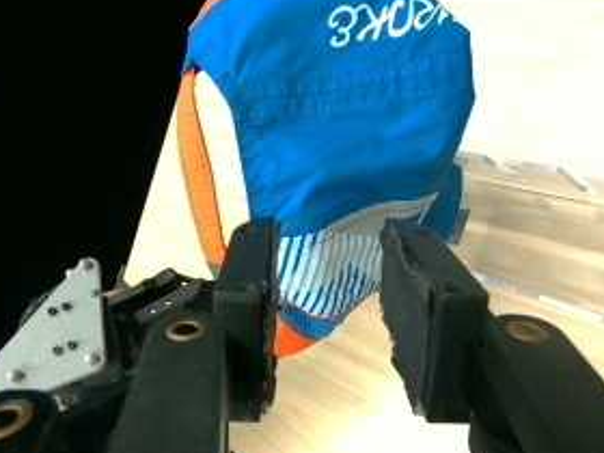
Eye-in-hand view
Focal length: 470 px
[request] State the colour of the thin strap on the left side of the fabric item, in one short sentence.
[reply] The strap is orange.
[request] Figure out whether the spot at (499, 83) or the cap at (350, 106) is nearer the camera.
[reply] the cap at (350, 106)
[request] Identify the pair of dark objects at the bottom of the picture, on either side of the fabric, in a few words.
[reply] Black gripper fingers
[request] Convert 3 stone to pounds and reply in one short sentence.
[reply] 3 stone is 42 pounds.
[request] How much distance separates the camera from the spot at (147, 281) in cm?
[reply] 30.3 cm
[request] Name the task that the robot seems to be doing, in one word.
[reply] Grasping
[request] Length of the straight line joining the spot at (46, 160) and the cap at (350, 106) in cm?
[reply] 102.9 cm
